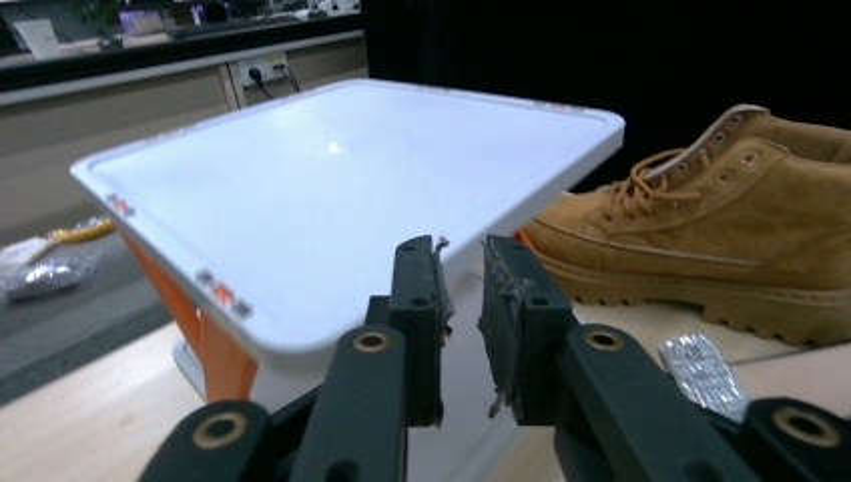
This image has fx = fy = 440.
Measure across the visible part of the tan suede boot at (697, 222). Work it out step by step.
Physical size ≈ 14.3 cm
Endpoints: (682, 300), (718, 118)
Size in pixels = √((718 − 682)² + (300 − 118)²) = 186 px
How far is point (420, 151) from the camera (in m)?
0.241
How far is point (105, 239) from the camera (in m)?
1.789
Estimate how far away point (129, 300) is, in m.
1.438
